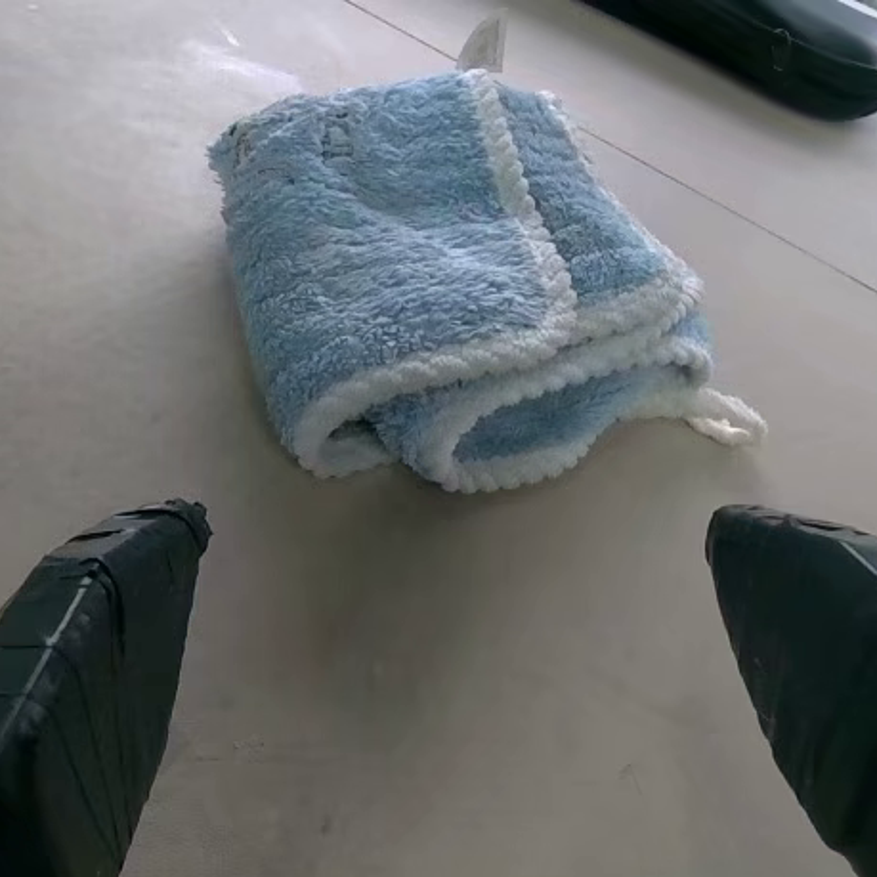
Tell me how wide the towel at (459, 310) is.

About 9.8 cm.

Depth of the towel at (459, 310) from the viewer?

Roughly 15.0 cm.

